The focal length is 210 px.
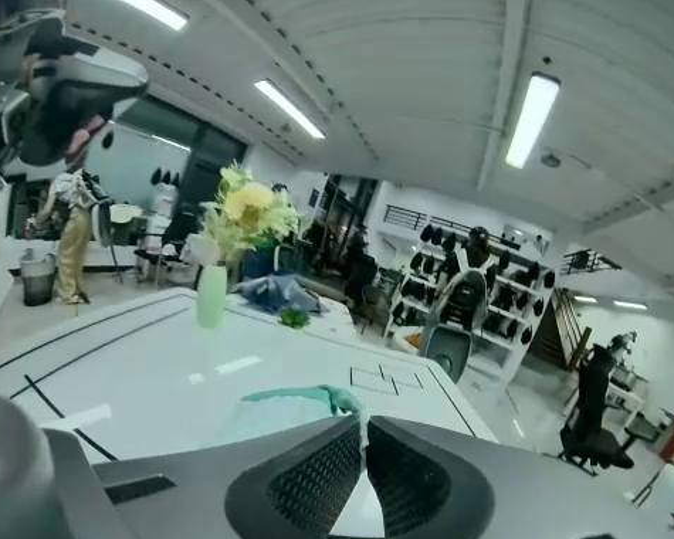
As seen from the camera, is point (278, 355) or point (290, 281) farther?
point (290, 281)

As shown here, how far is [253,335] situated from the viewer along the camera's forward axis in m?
0.43

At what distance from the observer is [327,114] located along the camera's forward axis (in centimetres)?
257.8

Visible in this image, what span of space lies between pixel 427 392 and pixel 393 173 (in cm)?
401.7

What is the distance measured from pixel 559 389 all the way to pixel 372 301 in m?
3.79

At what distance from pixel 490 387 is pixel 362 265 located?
2689 millimetres

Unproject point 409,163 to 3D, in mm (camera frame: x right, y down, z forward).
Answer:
(1179, -1850, 3463)

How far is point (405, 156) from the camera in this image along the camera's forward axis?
330.2 cm

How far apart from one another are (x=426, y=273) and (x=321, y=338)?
2.68 m

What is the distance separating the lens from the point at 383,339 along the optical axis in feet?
9.47

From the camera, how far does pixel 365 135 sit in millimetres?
3129

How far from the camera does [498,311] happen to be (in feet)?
7.57

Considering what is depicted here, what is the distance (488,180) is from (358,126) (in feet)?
6.85

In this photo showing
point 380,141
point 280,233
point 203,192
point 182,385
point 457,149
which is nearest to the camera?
point 182,385

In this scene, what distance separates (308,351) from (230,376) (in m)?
0.18

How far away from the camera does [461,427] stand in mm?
261

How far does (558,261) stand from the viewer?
7.294 feet

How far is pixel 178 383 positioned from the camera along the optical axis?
0.23 m

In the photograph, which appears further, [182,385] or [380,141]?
[380,141]

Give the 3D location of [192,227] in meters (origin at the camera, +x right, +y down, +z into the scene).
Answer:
(-2.529, -0.802, 3.523)

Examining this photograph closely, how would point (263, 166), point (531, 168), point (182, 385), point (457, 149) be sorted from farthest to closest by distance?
point (263, 166), point (457, 149), point (531, 168), point (182, 385)

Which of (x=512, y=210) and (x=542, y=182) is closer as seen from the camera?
(x=542, y=182)

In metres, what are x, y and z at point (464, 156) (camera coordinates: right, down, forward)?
(1.681, -1.631, 2.563)
